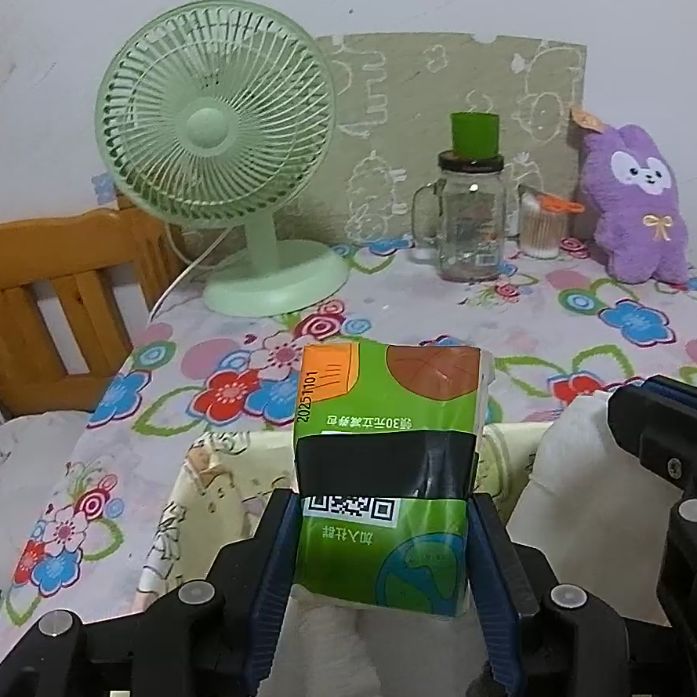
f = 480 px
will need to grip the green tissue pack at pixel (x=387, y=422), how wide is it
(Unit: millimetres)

Looks like 45 millimetres.

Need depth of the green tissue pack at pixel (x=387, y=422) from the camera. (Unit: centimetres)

The green tissue pack at pixel (x=387, y=422) sits about 12.3 centimetres away.

